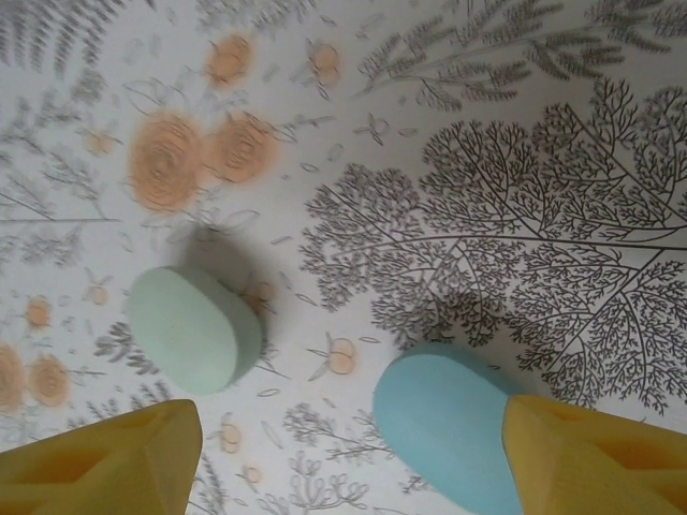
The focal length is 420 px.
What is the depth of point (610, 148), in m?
0.133
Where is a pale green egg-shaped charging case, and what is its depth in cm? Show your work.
Pixel: (199, 333)
Edge pixels: (141, 275), (241, 375)
Size in pixels = sqrt((241 - 141)^2 + (375 - 275)^2) = 141 px
Physical size ≈ 5.9 cm
Depth = focal length * physical size / size in pixels = 420 * 5.9 / 141 = 17.6 cm
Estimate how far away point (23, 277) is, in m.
0.233
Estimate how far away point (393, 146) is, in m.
0.157
